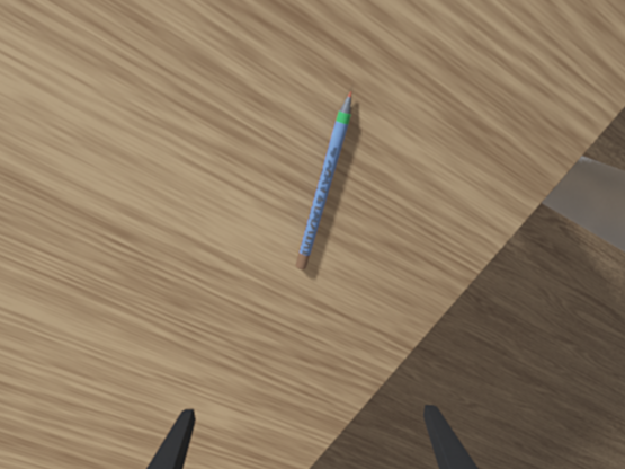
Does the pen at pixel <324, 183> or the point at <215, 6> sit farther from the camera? The pen at pixel <324, 183>.
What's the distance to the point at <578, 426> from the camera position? Roughly 52.8 in.
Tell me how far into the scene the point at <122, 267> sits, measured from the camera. Roughly 12.2 in.
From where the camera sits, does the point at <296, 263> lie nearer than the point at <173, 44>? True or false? False.
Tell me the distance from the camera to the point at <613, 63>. Roughly 10.8 in.
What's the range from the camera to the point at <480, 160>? Roughly 11.6 in.
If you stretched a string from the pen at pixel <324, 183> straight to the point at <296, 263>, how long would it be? Roughly 2.6 in.
